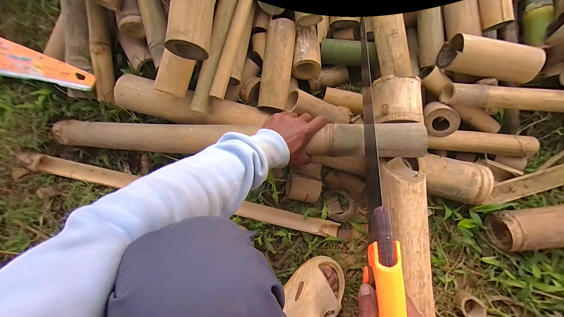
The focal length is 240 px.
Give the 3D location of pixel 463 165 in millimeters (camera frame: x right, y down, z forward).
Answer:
(394, 14, 514)

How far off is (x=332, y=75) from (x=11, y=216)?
2.698 ft

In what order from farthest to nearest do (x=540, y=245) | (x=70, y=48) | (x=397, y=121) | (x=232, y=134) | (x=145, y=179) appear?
(x=70, y=48), (x=540, y=245), (x=397, y=121), (x=232, y=134), (x=145, y=179)

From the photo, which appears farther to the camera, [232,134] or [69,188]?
[69,188]

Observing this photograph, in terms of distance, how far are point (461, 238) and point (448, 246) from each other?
34 millimetres

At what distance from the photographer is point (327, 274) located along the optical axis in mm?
493

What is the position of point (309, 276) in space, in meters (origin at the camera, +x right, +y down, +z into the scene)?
(0.055, 0.236, 0.476)

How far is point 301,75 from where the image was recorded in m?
0.560

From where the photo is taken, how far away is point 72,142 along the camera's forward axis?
546 mm

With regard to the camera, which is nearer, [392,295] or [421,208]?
[392,295]

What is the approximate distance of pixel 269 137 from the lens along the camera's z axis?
1.326 ft

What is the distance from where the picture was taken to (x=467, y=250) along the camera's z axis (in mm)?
533

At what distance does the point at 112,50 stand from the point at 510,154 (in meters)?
0.960

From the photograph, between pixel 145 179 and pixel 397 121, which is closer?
pixel 145 179

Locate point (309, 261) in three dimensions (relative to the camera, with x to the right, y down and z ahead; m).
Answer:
(0.059, 0.222, 0.514)

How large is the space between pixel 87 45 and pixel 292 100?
49.3 cm

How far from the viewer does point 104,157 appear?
559mm

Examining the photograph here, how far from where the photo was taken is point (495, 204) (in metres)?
0.523

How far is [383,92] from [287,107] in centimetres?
20.5

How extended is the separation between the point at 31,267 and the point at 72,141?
51.4 centimetres

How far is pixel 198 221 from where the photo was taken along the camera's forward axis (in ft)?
0.628

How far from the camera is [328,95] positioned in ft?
1.921

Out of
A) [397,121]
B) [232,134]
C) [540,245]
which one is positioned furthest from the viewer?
[540,245]
